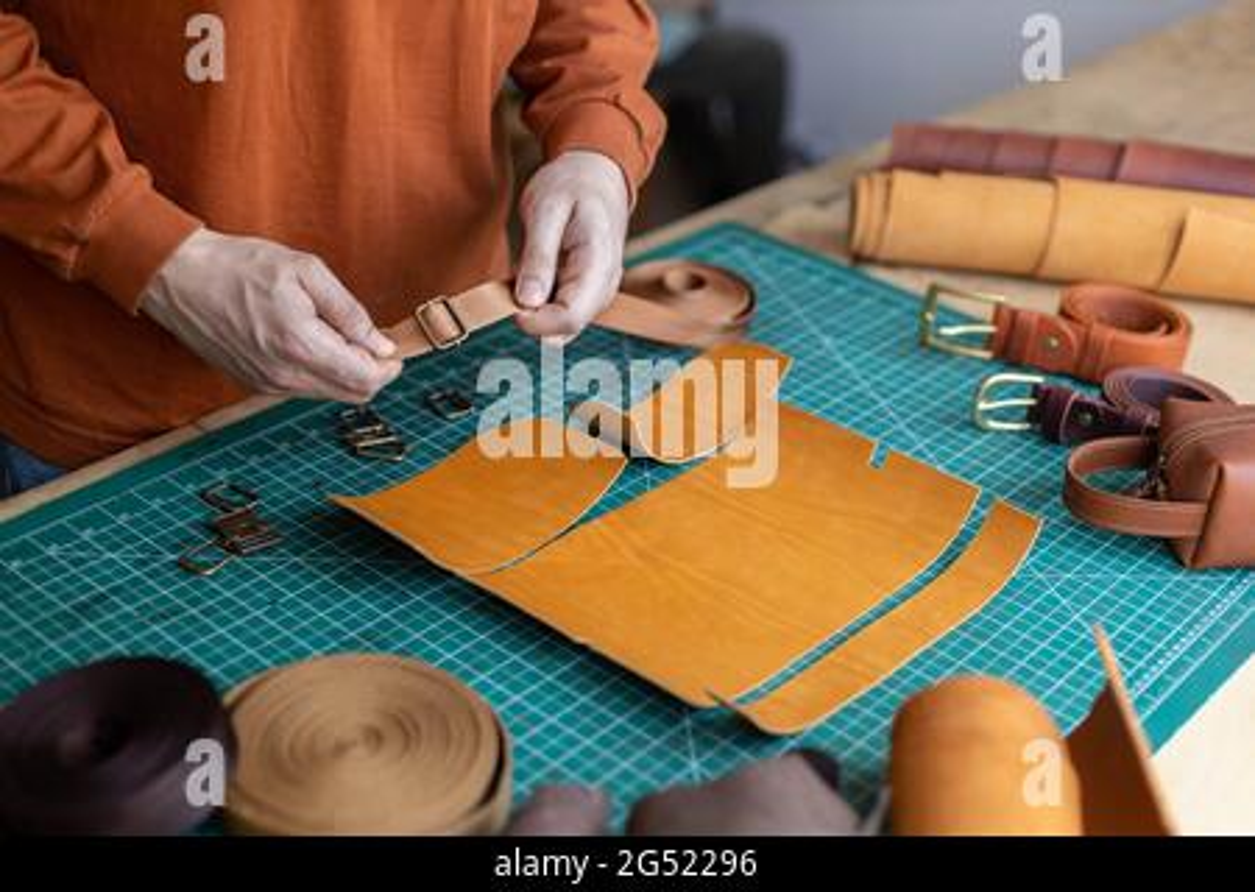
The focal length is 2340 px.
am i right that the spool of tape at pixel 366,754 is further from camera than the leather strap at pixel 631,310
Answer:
nope
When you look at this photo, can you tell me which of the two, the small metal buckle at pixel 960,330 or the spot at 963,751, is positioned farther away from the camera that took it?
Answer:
the small metal buckle at pixel 960,330
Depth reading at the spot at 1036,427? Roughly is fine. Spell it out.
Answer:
one hundred forty-three centimetres
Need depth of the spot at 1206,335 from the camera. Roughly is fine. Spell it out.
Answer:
one hundred fifty-six centimetres
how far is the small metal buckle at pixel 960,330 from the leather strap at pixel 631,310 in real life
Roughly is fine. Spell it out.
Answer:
twenty-two centimetres
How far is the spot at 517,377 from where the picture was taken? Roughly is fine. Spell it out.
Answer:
one hundred forty-six centimetres
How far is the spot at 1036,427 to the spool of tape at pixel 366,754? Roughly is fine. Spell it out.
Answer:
fifty-three centimetres
